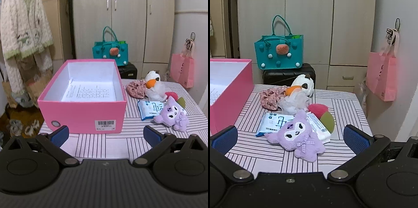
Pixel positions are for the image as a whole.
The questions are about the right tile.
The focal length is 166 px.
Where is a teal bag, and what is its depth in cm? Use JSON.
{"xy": [279, 54], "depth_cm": 102.9}
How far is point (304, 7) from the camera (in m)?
1.085
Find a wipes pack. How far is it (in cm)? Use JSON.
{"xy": [273, 122], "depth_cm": 39.7}
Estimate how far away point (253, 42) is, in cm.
119.8
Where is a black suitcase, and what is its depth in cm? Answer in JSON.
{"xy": [288, 74], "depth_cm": 108.1}
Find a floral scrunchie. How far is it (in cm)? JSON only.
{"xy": [270, 97], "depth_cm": 46.7}
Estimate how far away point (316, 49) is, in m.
1.230
